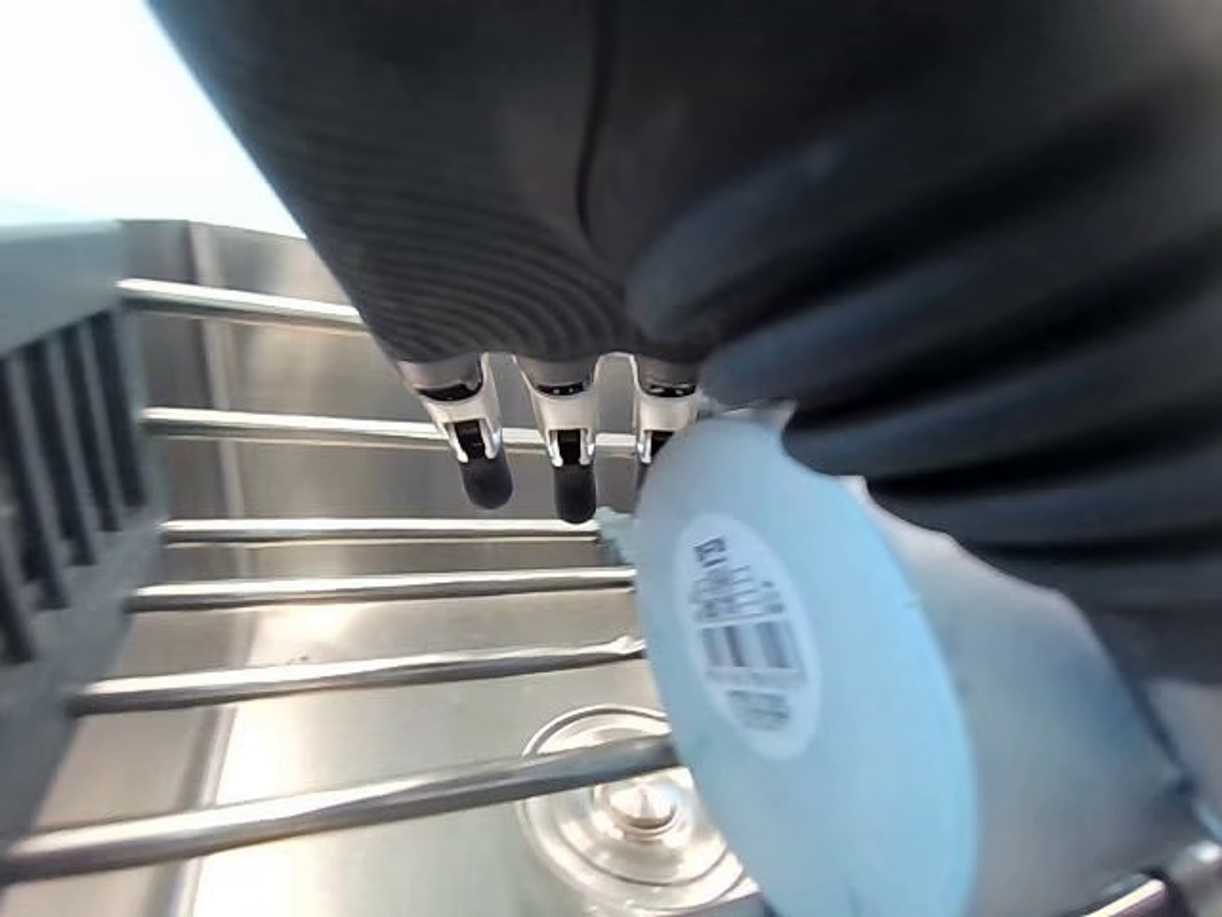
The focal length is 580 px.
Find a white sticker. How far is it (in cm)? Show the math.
Position in the image: (770, 654)
Endpoints: (708, 515), (789, 756)
Apparent span = √((789 - 708)² + (756 - 515)²) = 254 px
Physical span ≈ 3.9 cm
Depth = focal length × physical span / apparent span = 580 × 3.9 / 254 = 8.9 cm
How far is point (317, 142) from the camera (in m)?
0.062
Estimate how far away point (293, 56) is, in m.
0.053
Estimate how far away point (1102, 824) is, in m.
0.065
